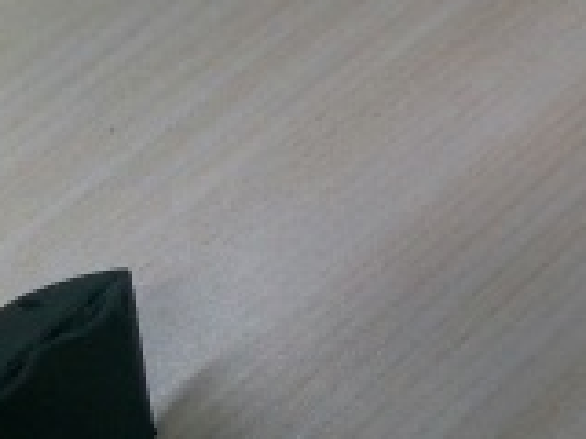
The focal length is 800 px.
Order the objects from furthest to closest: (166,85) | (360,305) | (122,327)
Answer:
(166,85)
(360,305)
(122,327)

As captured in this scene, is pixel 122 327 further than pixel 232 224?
No

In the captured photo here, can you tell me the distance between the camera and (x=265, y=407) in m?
0.102

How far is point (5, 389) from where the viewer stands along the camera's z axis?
69 mm

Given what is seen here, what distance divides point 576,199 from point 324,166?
3.7 cm

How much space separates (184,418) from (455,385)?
3.4cm

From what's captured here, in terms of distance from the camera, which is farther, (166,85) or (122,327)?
(166,85)

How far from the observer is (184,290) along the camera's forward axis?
0.112 m

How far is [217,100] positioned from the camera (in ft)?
0.417

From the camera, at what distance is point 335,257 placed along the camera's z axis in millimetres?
110

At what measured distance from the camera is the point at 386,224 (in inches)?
4.39

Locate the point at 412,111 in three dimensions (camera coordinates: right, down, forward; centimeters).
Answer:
(1.8, -1.6, 12.0)

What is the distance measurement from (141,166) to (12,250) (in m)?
0.021

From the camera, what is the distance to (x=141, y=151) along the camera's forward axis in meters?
0.125

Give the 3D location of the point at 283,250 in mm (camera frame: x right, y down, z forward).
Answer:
(-1, 4, 112)

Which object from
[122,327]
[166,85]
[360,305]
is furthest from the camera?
[166,85]

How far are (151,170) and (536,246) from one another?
0.057 metres

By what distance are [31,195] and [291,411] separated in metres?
0.051

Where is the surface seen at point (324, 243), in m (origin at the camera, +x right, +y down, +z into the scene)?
(0.005, 0.003, 0.112)

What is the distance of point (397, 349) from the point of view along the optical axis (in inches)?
4.03

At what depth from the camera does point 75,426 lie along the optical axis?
76 millimetres

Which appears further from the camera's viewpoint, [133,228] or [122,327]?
[133,228]
